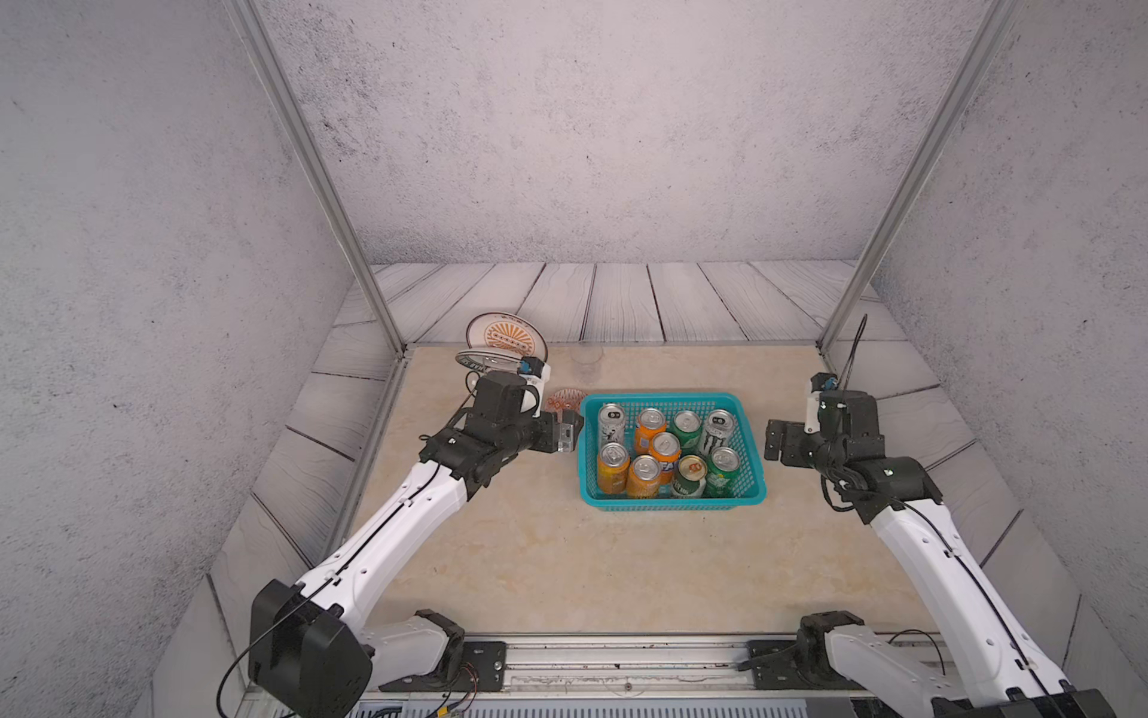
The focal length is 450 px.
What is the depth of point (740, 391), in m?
1.14
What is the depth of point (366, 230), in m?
1.01
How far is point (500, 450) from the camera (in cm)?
58.5
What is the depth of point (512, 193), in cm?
95.0
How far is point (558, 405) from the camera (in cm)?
107.2
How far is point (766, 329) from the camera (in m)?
1.24
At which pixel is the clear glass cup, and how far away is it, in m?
(589, 356), 1.126 m
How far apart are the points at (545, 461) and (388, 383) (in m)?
0.52
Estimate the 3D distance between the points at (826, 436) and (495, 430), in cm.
43.4
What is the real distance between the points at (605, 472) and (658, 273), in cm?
50.8
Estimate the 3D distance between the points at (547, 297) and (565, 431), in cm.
53.4
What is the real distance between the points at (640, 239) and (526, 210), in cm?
26.2
